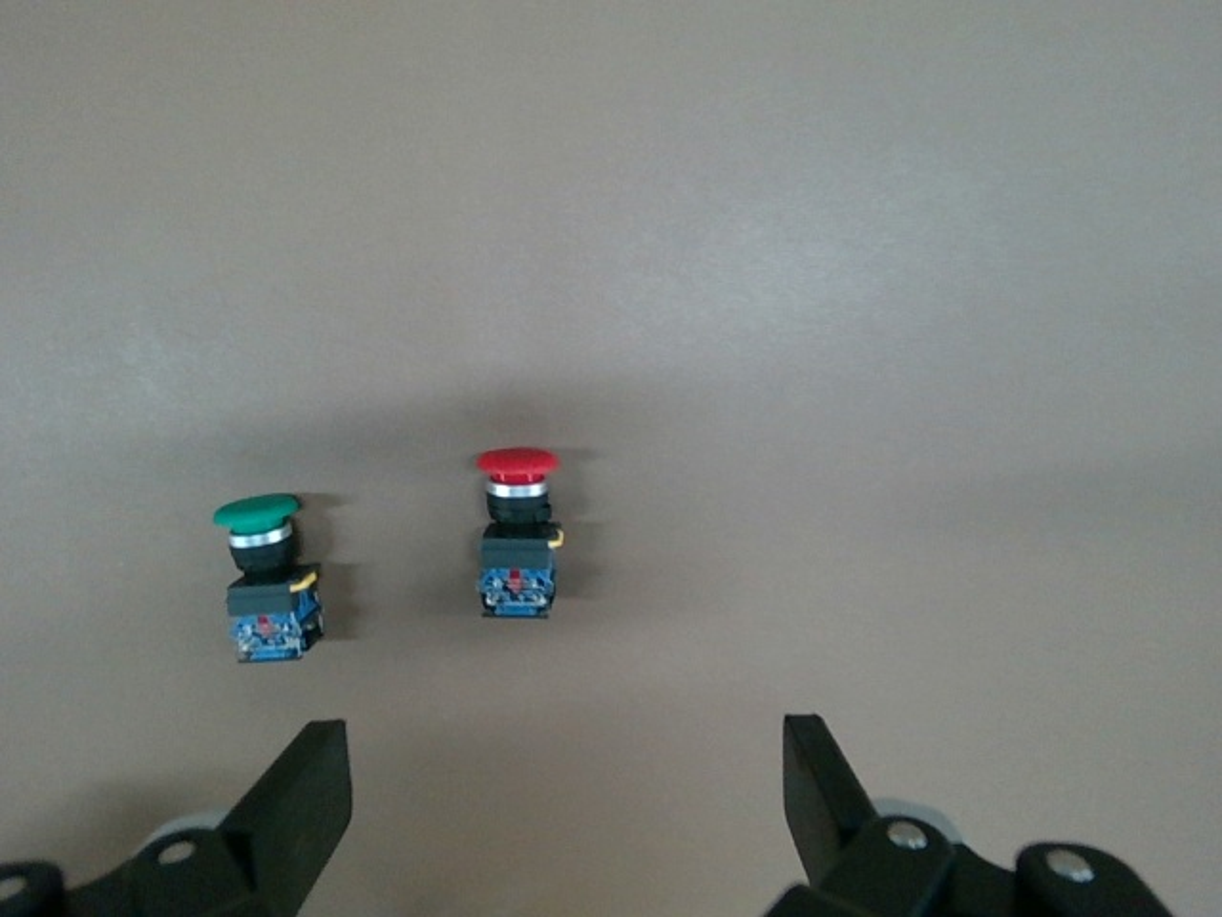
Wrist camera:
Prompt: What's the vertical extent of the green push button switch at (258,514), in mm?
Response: about 34 millimeters

